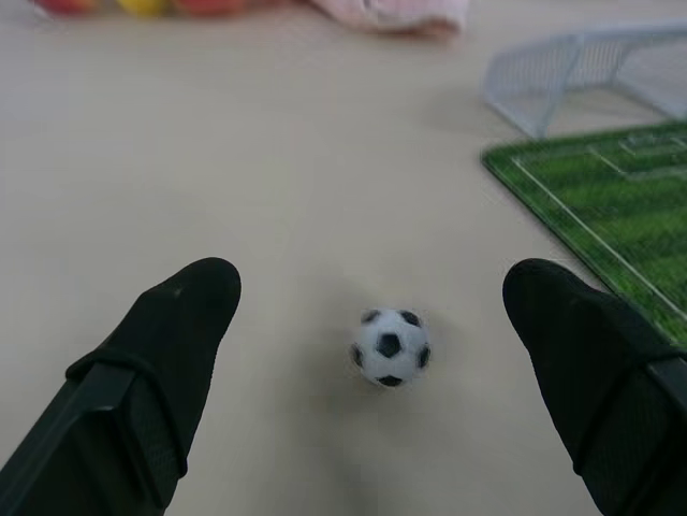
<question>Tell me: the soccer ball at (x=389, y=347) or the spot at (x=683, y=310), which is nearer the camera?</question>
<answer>The soccer ball at (x=389, y=347) is closest.</answer>
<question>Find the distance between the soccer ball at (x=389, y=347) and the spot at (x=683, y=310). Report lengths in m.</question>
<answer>roughly 0.107 m</answer>
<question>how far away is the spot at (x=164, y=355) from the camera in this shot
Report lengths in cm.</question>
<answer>6.7 cm, roughly.</answer>
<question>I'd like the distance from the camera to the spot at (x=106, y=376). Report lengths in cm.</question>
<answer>6.1 cm.</answer>
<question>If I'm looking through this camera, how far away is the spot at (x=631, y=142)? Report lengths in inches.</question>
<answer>Approximately 8.8 in.</answer>
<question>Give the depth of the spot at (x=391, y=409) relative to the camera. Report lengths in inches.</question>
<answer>It's about 4.4 in away.</answer>
